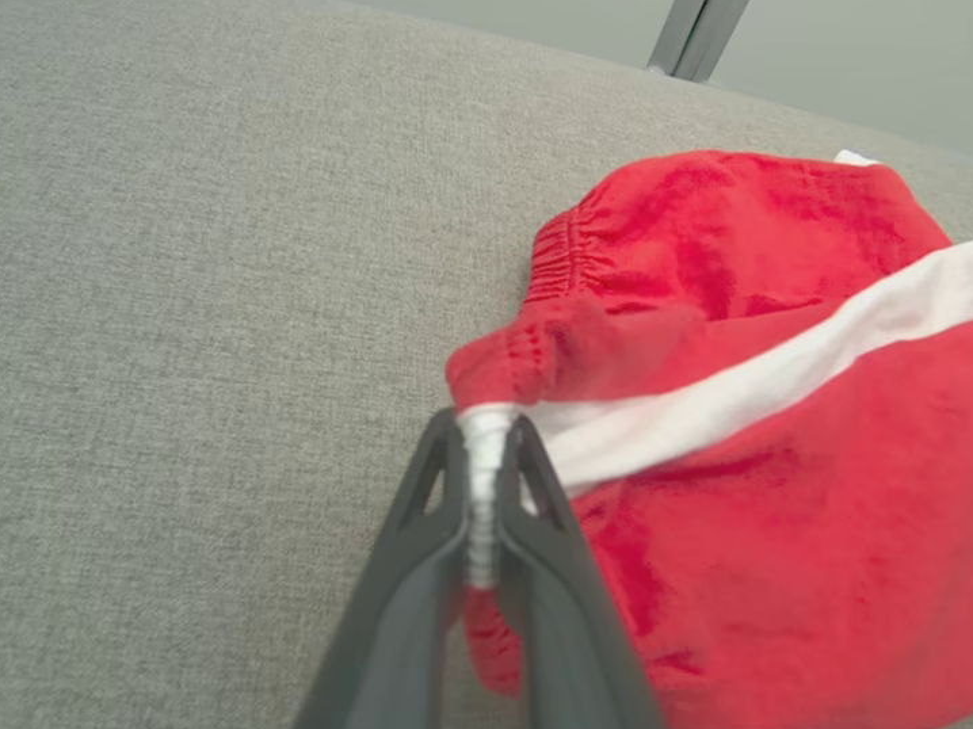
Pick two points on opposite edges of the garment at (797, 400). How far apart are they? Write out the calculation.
Actual size ≈ 18.4 cm
Opposite edges: (677, 156), (954, 720)
Apparent size = √((954 − 677)² + (720 − 156)²) = 628 px
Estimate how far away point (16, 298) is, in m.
0.183
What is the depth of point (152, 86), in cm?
25.8
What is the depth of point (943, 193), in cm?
36.3
